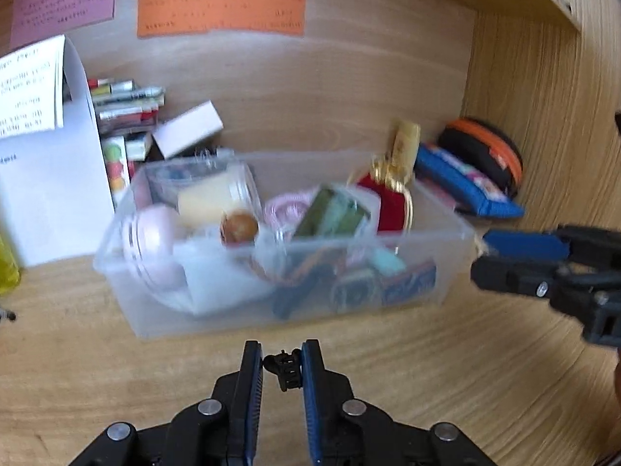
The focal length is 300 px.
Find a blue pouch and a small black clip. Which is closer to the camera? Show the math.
Blue pouch: pixel (459, 179), depth ~ 35.1 cm
Small black clip: pixel (285, 364), depth ~ 12.3 cm
Depths: 12.3 < 35.1
Answer: small black clip
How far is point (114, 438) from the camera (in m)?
0.06
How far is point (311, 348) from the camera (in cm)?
11.3
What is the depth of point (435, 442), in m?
0.06
